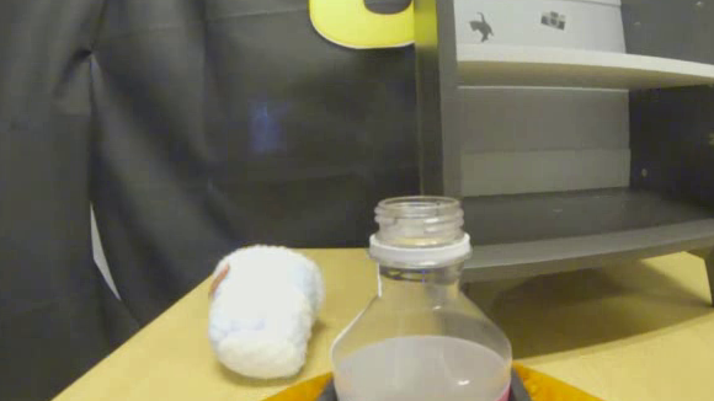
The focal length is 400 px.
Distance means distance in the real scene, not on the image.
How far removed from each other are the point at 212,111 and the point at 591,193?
73.6cm

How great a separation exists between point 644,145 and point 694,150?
0.127m

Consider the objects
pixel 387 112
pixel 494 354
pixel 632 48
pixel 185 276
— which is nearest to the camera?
pixel 494 354

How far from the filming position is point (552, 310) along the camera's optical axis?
0.461m

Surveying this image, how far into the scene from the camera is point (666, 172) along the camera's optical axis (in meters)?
0.453

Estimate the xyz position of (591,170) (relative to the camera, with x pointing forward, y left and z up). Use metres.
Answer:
(0.564, -0.385, 0.053)

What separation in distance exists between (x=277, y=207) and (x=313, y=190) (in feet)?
0.287

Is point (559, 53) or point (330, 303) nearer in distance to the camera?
point (559, 53)

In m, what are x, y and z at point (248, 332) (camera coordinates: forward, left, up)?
(0.361, 0.112, -0.148)

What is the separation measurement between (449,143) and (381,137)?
45.4 cm

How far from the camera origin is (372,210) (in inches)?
31.39

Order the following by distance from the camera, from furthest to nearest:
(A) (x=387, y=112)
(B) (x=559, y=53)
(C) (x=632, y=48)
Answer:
(A) (x=387, y=112)
(C) (x=632, y=48)
(B) (x=559, y=53)

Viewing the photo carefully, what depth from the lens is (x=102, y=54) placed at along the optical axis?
72.2cm

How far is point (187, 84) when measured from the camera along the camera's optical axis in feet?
2.466

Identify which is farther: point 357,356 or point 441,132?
point 441,132

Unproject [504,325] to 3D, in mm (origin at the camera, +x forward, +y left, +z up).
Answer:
(449, -179, -183)

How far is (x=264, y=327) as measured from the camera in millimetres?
366

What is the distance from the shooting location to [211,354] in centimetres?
43.4

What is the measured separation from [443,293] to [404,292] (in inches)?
0.46

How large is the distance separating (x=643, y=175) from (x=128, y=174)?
39.80 inches

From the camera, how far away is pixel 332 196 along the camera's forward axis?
0.797 m

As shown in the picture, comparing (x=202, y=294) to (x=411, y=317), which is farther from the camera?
(x=202, y=294)

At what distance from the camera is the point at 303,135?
30.31 inches
